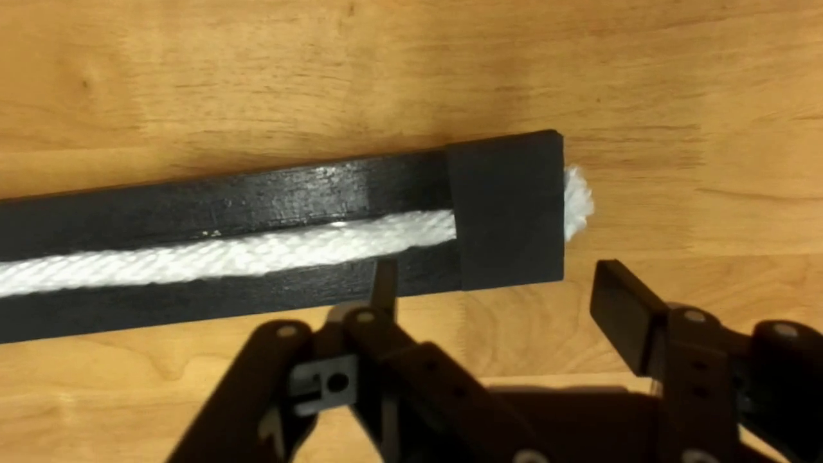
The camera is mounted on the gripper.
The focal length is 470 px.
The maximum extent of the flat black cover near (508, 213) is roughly 0.069 m.
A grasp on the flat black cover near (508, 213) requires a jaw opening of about 0.048 m.
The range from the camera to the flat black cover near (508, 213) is 0.212 m.
